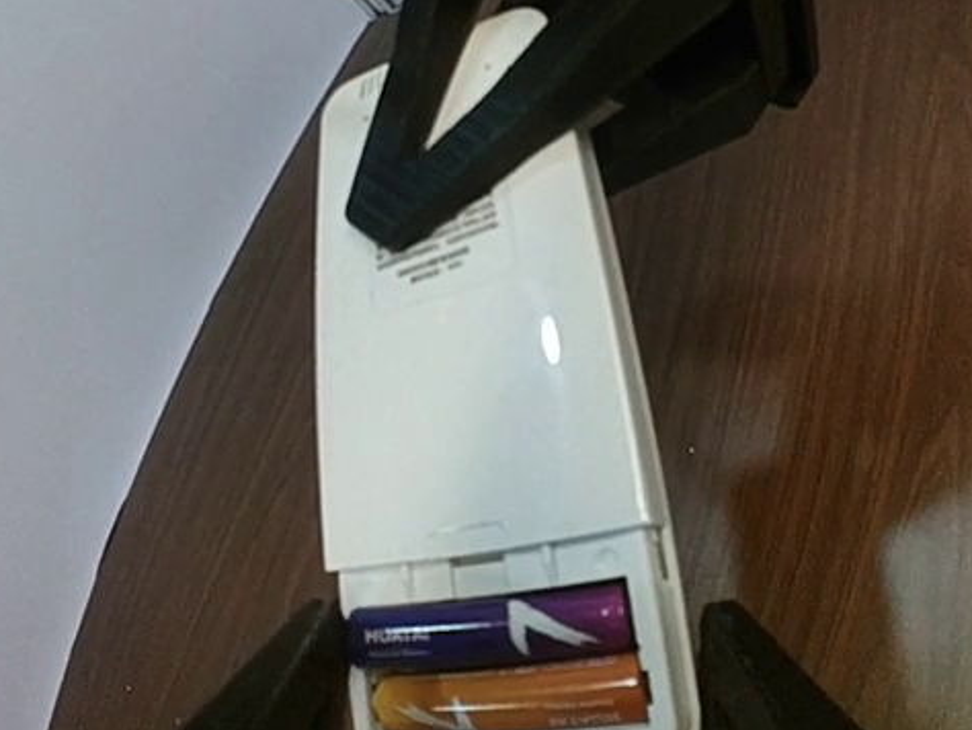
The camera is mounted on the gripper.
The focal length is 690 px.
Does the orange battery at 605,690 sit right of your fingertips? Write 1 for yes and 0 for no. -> 1
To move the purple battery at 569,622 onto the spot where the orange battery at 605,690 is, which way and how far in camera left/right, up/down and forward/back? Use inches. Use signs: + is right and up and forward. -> (0.2, -0.3, -0.2)
